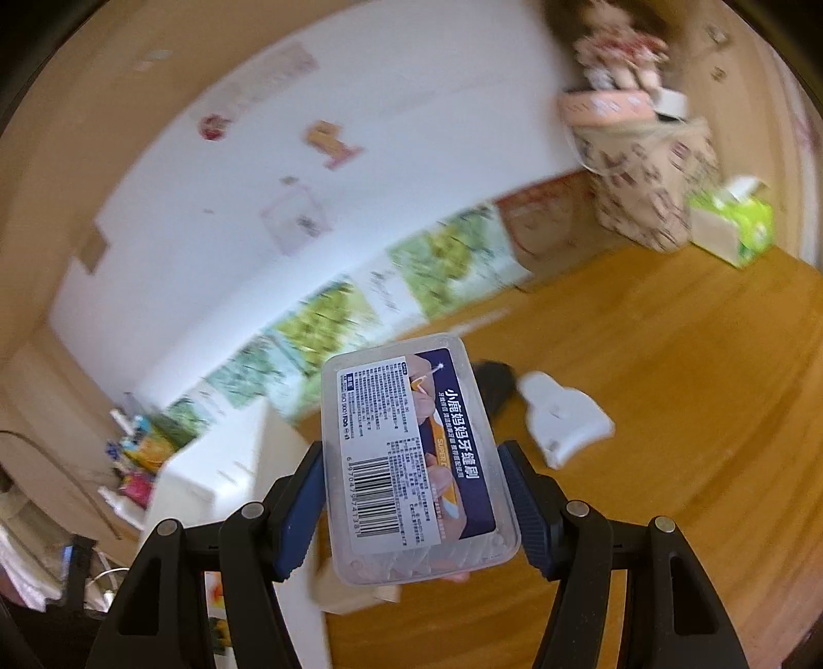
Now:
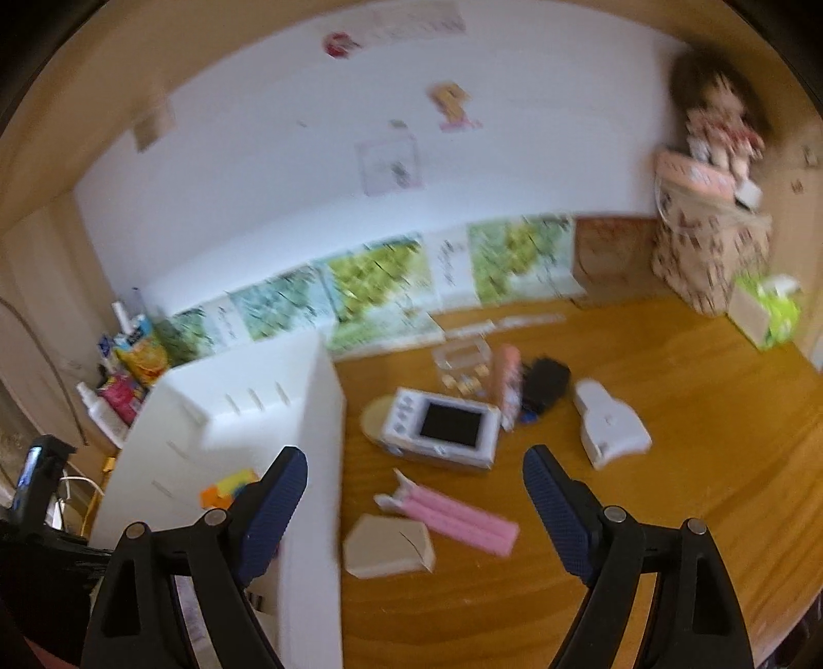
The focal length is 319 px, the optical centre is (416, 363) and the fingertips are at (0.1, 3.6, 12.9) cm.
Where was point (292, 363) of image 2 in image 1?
[252, 432]
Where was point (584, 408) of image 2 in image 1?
[530, 406]
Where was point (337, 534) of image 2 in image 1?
[313, 577]
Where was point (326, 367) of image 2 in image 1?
[281, 428]
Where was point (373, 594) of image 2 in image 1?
[355, 627]
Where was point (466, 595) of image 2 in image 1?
[433, 621]
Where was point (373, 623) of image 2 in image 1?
[358, 654]
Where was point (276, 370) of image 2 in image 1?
[248, 441]
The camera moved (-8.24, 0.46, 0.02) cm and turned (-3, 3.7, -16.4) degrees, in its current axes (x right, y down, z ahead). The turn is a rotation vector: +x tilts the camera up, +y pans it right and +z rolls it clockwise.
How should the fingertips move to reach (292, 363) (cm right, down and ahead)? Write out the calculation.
Same point in image 1: (252, 432)
Lens distortion: too large to triangulate
Depth by eye ≈ 31.6 cm
Right of the camera ≈ -12.9 cm
Down from the camera ≈ 0.0 cm
Offset = (right, down, depth) - fingertips = (-12.9, 0.0, 31.6) - (0.1, 3.6, 12.9) = (-13.0, -3.6, 18.7) cm
Would the fingertips close on that exact spot? no
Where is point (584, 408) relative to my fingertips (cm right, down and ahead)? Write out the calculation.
Same point in image 1: (530, 406)
Lens distortion: too large to triangulate
Depth by eye ≈ 25.0 cm
Right of the camera ≈ 14.7 cm
Down from the camera ≈ 3.9 cm
Offset = (right, down, depth) - fingertips = (14.7, 3.9, 25.0) - (0.1, 3.6, 12.9) = (14.6, 0.3, 12.1) cm
Would the fingertips close on that exact spot? no
